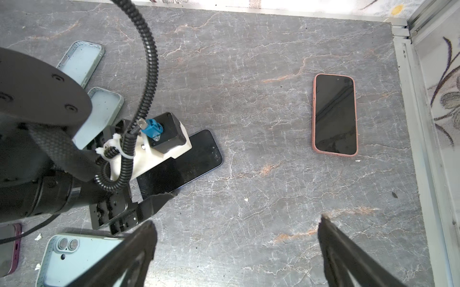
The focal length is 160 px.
Scanning the picture right to left like Arabic text, which would you reach first, the pink-cased phone at 313,114 or the black phone at 176,171? The pink-cased phone
If the pink-cased phone at 313,114 tows the black phone at 176,171 behind it, which way is the pair heading in the image, right or left? Right
If the pink-edged phone at 334,130 gets towed away from the middle of the image, which side goes last, left or right? Left
